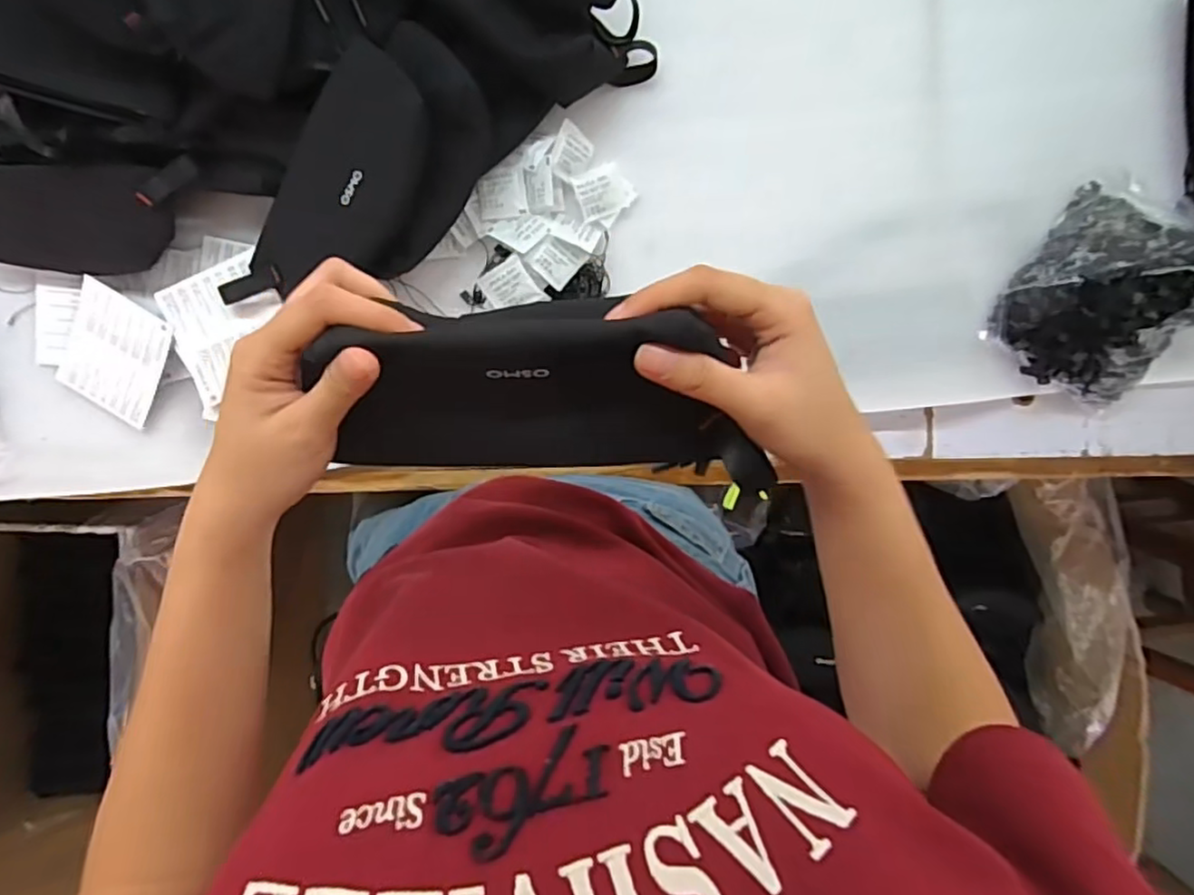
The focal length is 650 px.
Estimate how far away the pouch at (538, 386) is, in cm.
28.7
